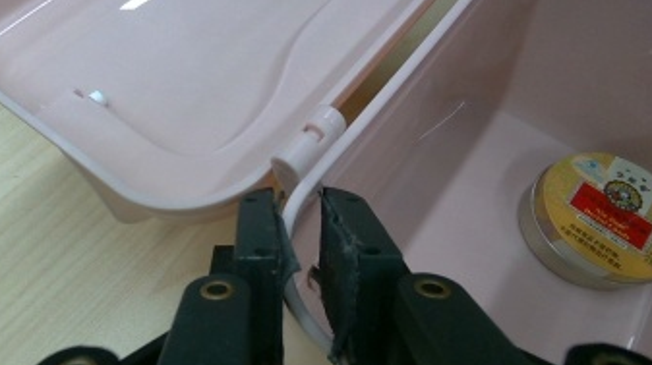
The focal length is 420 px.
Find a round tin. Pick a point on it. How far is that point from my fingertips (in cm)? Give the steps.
Where the fingertips would meet: pixel (301, 221), depth ~ 11.4 cm
Round tin: pixel (596, 209), depth ~ 20.9 cm
Ahead = object depth - fingertip depth = 20.9 - 11.4 = 9.5 cm
Right of the fingertips ~ 15.7 cm
Down from the fingertips ~ 0.1 cm
Straight-line distance = sqrt(ahead**2 + right**2 + down**2) = sqrt(9.5**2 + 15.7**2 + 0.1**2) = 18.4 cm
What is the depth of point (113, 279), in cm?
21.4
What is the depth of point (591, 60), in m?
0.21
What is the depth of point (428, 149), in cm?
24.3
